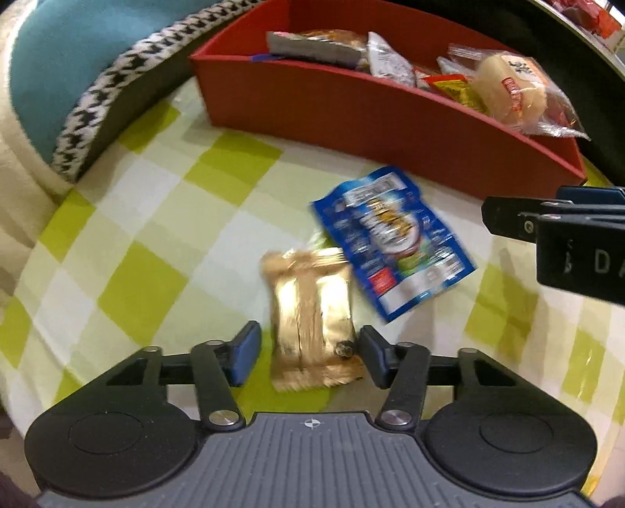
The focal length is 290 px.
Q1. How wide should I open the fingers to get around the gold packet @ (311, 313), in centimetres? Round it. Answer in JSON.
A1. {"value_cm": 4}

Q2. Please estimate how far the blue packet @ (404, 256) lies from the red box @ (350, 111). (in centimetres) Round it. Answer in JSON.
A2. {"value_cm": 9}

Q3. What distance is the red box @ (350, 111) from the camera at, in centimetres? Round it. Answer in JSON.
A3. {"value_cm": 16}

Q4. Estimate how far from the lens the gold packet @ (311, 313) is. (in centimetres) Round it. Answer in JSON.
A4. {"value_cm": 16}

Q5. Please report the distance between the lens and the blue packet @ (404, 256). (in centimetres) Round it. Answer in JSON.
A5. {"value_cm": 16}

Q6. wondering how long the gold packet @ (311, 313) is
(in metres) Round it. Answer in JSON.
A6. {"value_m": 0.08}

